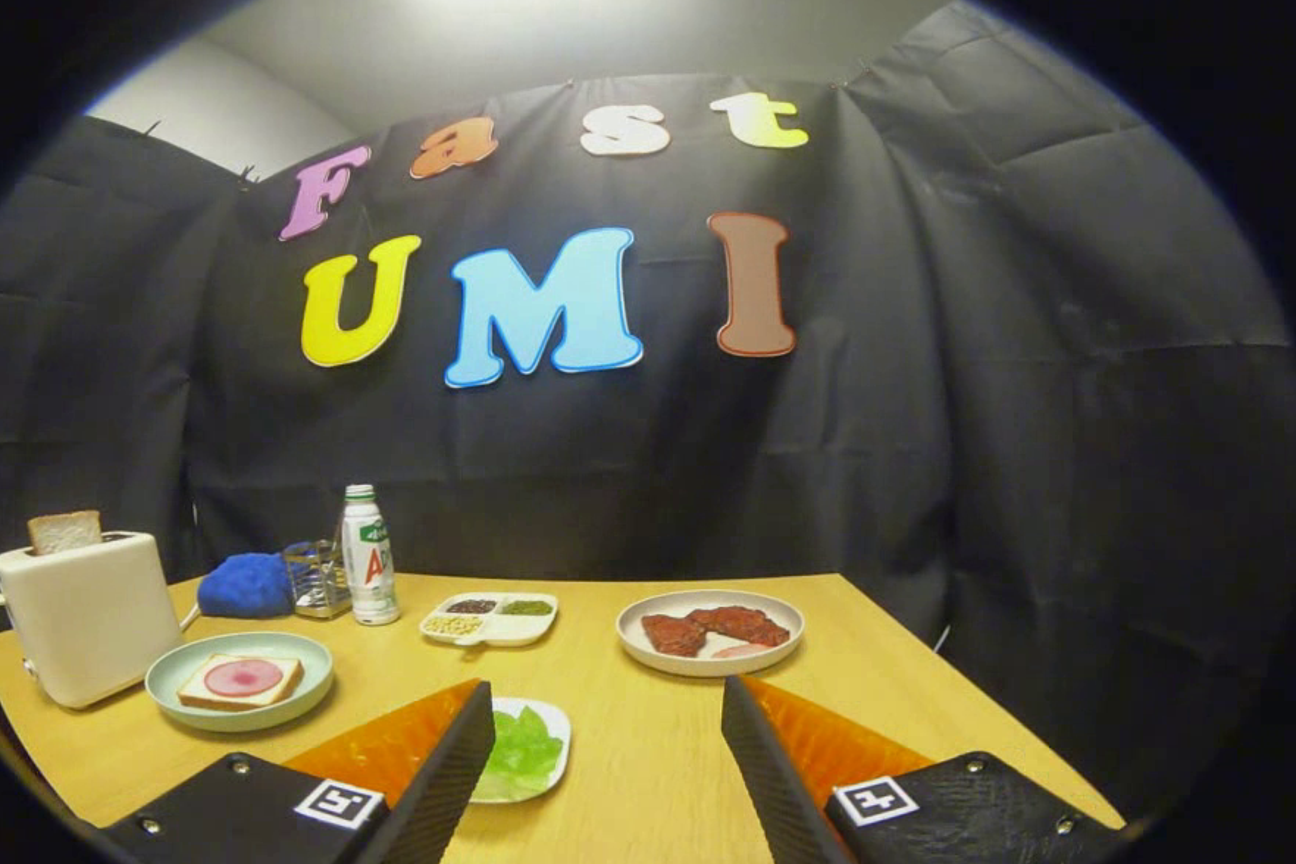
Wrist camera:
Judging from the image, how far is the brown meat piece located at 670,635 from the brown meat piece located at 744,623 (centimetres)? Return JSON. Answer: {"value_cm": 8.7}
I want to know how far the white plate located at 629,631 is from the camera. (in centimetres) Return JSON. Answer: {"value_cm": 51.3}
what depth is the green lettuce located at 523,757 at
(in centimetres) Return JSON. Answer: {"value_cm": 27.9}
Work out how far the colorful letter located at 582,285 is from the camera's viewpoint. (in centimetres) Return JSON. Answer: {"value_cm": 75.4}
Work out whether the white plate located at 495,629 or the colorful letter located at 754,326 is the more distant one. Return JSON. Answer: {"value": "colorful letter"}
